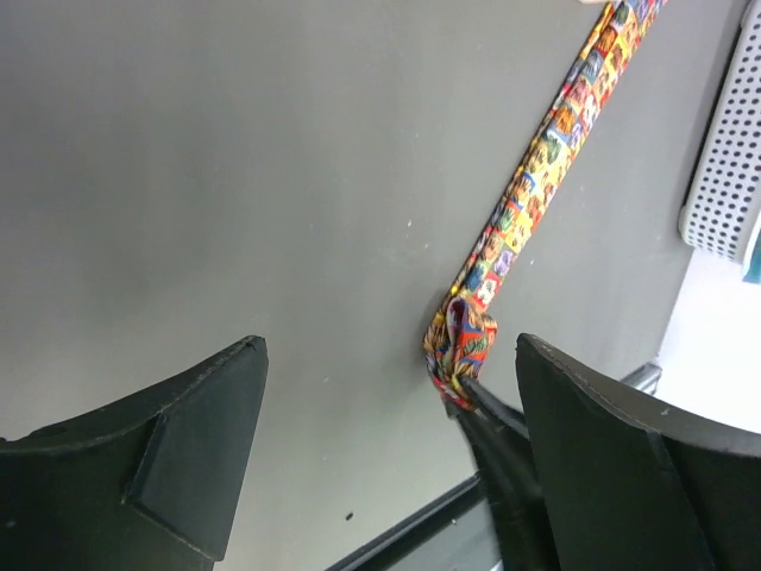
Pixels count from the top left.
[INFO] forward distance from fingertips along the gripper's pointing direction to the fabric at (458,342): 0.069 meters
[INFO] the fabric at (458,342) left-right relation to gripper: right
